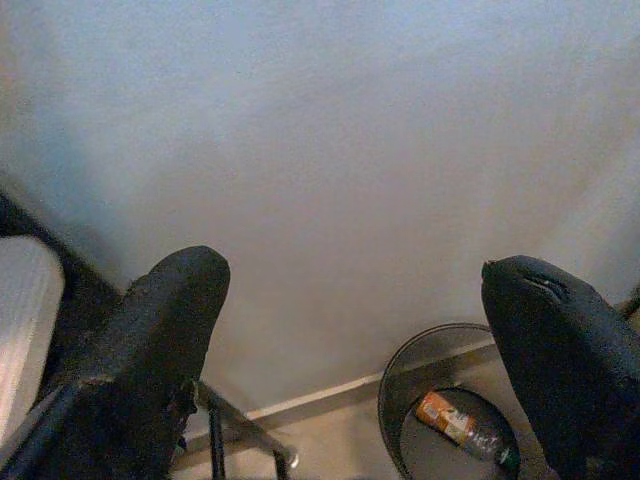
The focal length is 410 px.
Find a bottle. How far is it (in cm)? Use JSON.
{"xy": [476, 439], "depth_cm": 74.7}
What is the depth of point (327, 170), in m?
0.36
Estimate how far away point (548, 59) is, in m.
0.34
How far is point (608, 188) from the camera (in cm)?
49.5
